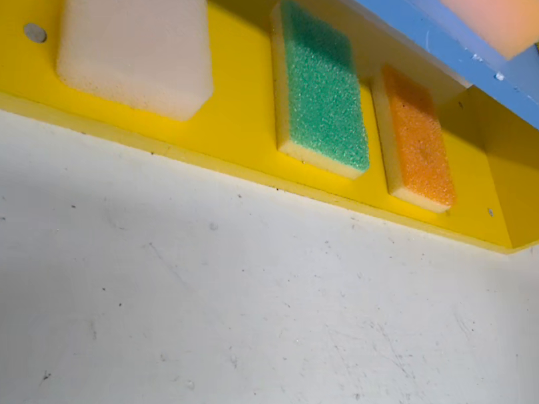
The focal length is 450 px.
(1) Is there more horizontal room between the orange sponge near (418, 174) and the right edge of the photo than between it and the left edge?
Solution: no
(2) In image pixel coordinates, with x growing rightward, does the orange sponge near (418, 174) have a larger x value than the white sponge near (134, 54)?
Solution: yes
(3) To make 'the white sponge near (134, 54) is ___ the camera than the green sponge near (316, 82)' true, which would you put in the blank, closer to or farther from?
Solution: closer to
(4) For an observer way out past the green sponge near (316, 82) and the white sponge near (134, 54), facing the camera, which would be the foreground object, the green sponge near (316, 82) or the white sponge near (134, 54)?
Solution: the green sponge
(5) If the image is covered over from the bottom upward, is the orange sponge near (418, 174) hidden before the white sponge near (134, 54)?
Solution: yes
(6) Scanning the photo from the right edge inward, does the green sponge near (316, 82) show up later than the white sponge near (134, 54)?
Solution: no
